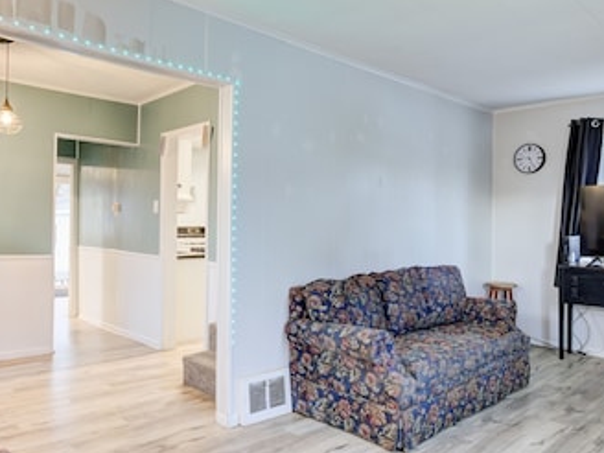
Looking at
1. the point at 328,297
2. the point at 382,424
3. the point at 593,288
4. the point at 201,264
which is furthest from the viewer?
the point at 201,264

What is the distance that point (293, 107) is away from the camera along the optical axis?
3.64 metres

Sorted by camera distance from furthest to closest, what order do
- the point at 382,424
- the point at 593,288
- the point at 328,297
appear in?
the point at 593,288, the point at 328,297, the point at 382,424

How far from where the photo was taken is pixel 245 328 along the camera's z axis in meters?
3.38

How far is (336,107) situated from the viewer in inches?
156

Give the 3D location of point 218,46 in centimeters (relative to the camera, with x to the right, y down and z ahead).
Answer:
(-51, -111, 319)

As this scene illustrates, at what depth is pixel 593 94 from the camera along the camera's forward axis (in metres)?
5.04

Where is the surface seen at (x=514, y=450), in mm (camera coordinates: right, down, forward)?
(1209, 1267, 2996)

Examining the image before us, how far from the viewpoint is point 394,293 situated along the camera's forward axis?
155 inches

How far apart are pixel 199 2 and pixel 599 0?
7.46 feet

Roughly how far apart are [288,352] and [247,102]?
1.71 m

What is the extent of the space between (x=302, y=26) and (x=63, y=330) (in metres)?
4.58

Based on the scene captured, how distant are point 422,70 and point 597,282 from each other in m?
2.47

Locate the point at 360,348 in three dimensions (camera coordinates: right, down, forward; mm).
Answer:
(342, 714, 3083)

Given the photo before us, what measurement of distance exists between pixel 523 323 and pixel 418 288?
2.16 meters

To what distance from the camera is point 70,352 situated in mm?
5087

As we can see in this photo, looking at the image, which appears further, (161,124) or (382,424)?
(161,124)

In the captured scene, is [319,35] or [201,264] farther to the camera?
[201,264]

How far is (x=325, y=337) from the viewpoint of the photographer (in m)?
3.32

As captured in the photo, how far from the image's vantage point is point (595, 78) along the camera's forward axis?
14.6ft

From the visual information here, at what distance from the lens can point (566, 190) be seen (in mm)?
5168

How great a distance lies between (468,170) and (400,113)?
1300 millimetres

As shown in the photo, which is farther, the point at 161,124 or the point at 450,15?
the point at 161,124
